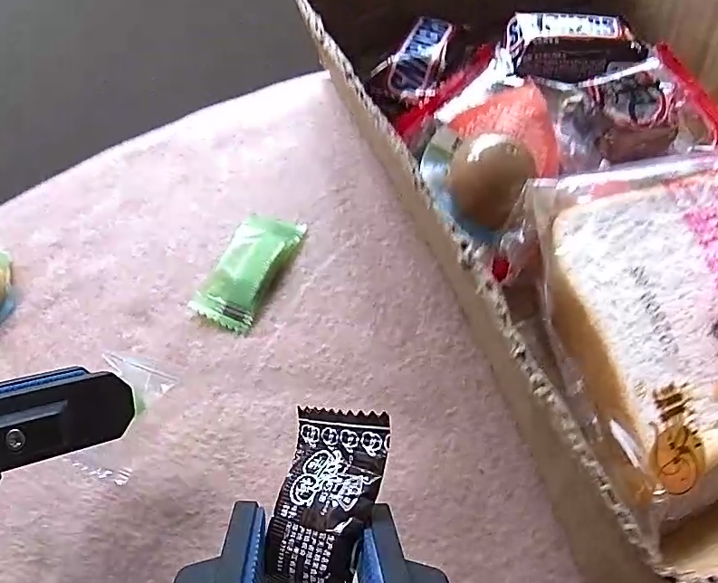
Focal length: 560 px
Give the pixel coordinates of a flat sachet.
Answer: column 249, row 273
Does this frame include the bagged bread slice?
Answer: yep
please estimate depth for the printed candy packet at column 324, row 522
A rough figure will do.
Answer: 11 cm
